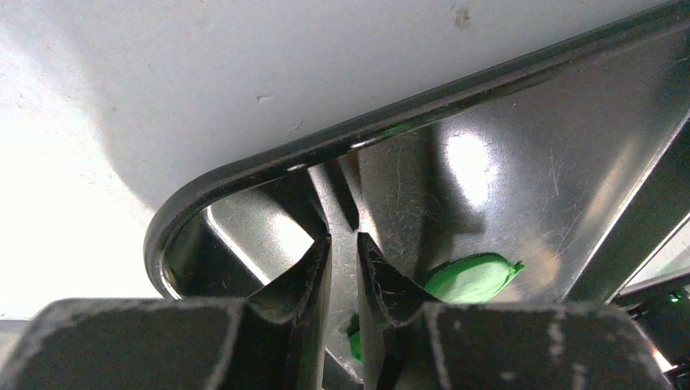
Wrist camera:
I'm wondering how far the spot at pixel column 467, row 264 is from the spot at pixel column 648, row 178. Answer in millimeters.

approximately 112mm

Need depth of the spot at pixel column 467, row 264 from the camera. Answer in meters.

approximately 0.205m

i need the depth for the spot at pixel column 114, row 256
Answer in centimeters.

approximately 12.2cm

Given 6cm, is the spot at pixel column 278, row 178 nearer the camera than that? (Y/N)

N

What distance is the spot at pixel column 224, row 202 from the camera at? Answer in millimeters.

approximately 117mm

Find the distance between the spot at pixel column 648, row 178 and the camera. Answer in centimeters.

approximately 19.5cm

